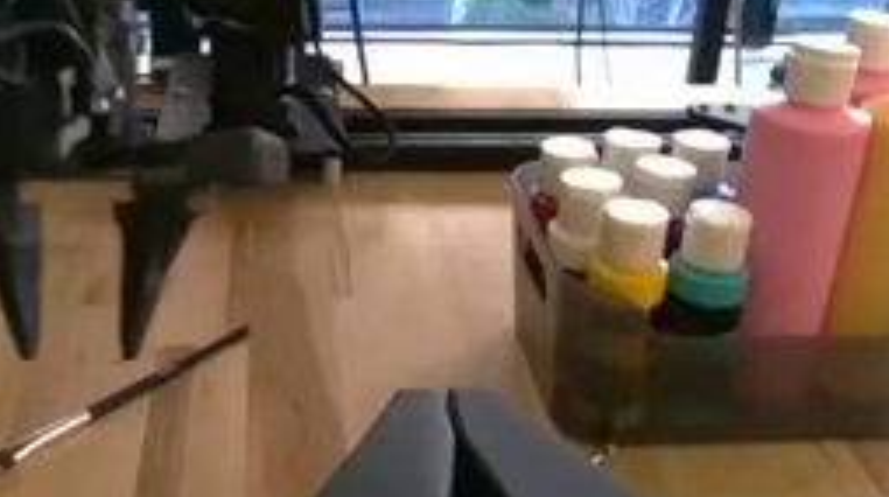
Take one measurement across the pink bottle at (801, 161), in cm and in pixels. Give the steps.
True size ≈ 12.6 cm
Edges: (767, 333), (825, 42)
Size in the image = √((825 − 767)² + (333 − 42)²) = 297 px
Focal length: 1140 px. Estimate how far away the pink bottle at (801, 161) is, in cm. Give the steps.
Depth = focal length × true size ÷ size in the image = 1140 × 12.6 ÷ 297 = 48.4 cm
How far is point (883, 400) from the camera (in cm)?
49.5
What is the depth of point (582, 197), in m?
0.493
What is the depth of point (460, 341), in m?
0.574
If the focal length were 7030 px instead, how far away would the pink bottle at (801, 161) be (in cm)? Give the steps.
Depth = focal length × true size ÷ size in the image = 7030 × 12.6 ÷ 297 = 298.2 cm
